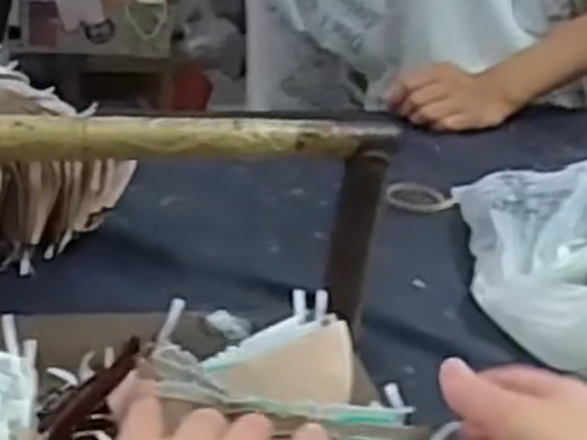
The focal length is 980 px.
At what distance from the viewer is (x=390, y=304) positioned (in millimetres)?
726

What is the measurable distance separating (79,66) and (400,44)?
156.3 cm

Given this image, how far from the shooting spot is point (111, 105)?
2687 millimetres

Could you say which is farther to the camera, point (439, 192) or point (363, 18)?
point (363, 18)

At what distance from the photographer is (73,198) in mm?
692

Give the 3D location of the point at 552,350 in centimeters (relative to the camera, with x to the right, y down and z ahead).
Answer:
(15.7, 8.1, 62.5)

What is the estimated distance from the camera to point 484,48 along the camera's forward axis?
1.111m

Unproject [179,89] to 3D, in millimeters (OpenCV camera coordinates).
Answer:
(-324, -367, 2763)

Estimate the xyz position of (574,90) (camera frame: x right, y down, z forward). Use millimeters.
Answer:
(304, -140, 1143)

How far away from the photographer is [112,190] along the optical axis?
2.309ft

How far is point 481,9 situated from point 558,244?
0.425 metres

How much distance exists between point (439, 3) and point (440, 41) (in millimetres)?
41

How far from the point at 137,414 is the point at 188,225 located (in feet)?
1.221

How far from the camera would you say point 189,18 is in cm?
283.9

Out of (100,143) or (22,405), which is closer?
(22,405)

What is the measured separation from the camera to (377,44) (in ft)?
3.782

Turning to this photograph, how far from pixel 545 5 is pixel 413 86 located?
0.178m

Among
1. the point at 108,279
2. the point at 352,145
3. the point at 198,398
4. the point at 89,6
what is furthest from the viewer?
the point at 89,6

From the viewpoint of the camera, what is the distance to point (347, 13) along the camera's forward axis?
115.4 centimetres

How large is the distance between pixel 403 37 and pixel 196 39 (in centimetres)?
178.4

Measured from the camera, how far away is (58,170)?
0.689m

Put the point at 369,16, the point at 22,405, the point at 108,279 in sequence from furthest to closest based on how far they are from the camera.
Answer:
the point at 369,16 > the point at 108,279 > the point at 22,405

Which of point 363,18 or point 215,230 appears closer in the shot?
point 215,230
